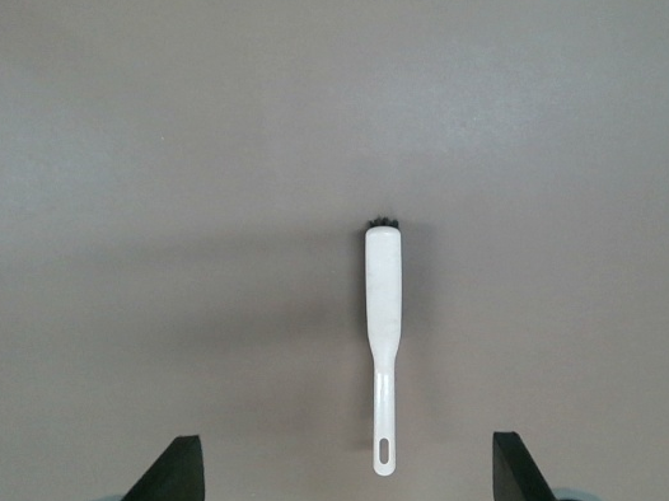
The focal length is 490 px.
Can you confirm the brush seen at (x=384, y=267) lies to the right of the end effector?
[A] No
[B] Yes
B
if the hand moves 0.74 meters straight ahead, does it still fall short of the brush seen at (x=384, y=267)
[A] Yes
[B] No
B
